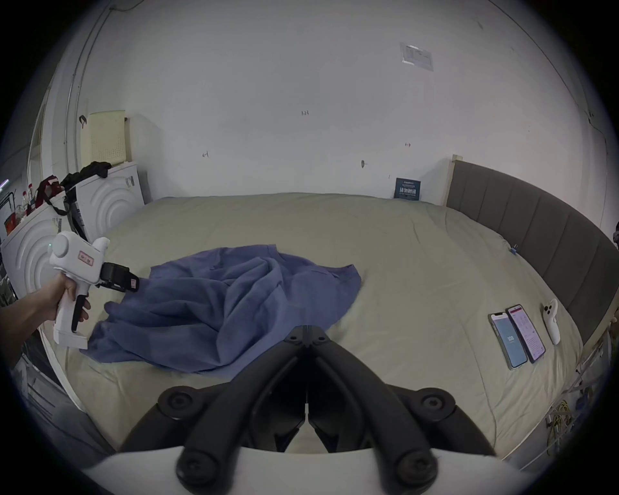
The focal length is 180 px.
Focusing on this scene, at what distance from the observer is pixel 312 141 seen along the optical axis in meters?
0.901

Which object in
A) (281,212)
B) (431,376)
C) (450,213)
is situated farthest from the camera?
(450,213)

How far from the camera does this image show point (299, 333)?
0.096 meters

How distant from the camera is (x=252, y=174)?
1.002 m

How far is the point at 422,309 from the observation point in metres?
0.290

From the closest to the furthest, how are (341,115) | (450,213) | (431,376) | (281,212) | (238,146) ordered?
(431,376) → (281,212) → (450,213) → (341,115) → (238,146)

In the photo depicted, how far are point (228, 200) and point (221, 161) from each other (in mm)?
327

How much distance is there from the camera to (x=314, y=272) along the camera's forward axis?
33.4 centimetres

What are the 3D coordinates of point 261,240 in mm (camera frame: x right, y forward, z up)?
(-131, 492, 20)

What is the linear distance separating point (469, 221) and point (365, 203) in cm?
53.5

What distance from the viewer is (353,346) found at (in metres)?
0.239

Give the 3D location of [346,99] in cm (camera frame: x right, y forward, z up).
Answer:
(19.9, 76.4, 80.6)

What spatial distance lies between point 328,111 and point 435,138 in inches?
26.34

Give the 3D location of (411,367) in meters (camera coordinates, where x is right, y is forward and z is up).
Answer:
(0.148, 0.201, -0.173)

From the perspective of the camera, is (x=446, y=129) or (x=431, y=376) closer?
(x=431, y=376)

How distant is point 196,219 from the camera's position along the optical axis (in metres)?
0.636

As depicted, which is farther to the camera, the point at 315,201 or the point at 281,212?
the point at 315,201

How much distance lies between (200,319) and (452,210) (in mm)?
1141

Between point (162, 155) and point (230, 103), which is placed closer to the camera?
point (230, 103)

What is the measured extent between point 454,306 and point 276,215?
609 mm

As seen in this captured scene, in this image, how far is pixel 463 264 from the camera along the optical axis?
39.4 cm

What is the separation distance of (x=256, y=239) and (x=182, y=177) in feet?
3.304

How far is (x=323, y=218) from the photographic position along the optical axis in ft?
2.079
